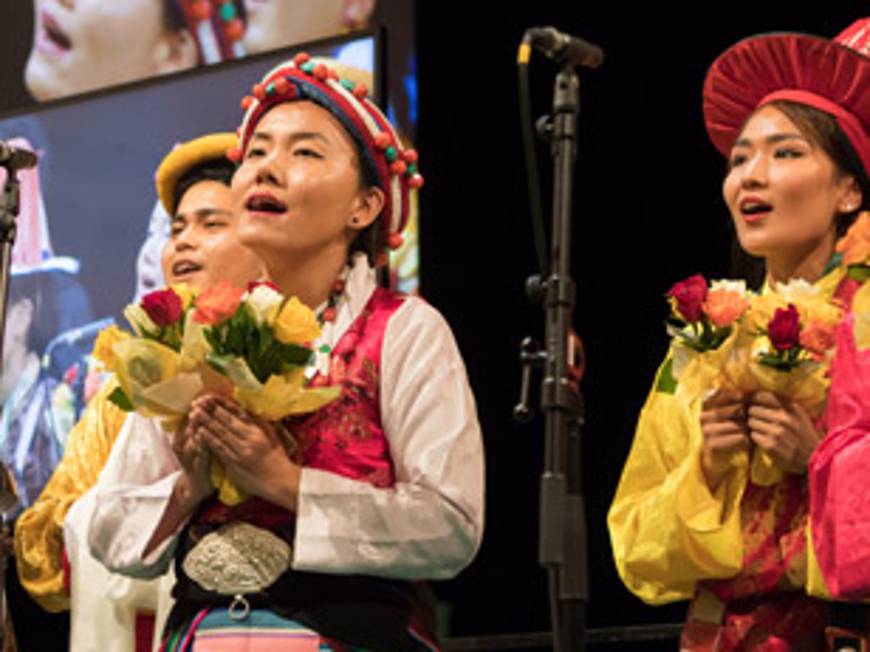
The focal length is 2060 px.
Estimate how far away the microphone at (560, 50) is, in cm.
276.0
